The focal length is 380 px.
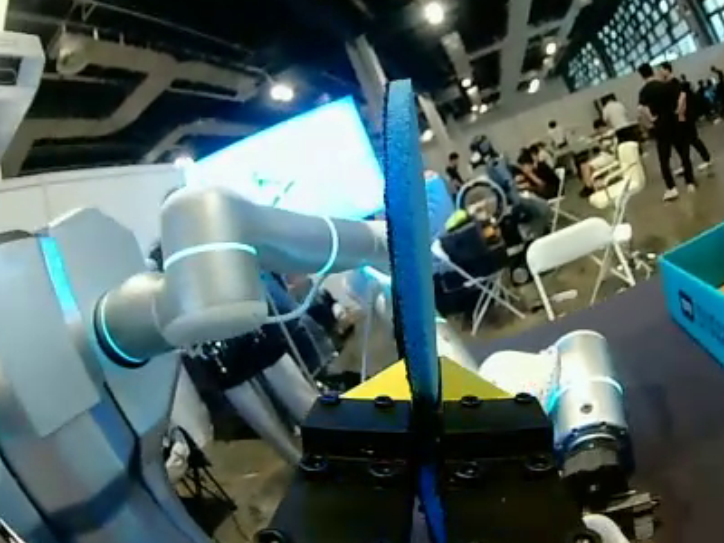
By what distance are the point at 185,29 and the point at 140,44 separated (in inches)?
23.41

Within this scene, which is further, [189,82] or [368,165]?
[189,82]

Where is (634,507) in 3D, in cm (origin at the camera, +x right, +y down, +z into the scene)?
(25.7, 26.1, 26.1)

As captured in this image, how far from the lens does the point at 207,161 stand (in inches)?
75.56

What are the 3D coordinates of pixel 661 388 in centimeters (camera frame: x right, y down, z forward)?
(46.8, 21.3, 45.7)

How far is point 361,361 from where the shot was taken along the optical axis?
3502 mm

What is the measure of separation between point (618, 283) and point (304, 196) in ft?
7.268

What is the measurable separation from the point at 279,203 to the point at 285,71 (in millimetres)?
4641

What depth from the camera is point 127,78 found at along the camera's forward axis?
3.560m

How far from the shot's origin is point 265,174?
193.7 cm

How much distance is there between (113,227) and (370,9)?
18.614 feet

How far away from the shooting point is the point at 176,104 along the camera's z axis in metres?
4.718

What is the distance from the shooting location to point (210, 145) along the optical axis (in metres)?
5.597

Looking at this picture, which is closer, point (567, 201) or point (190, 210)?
point (190, 210)

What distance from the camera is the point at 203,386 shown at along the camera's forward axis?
316.5 cm

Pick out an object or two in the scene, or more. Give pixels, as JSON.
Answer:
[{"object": "insole", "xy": [408, 225]}]

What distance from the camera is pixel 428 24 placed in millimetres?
5415

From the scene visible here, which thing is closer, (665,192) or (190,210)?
(190,210)
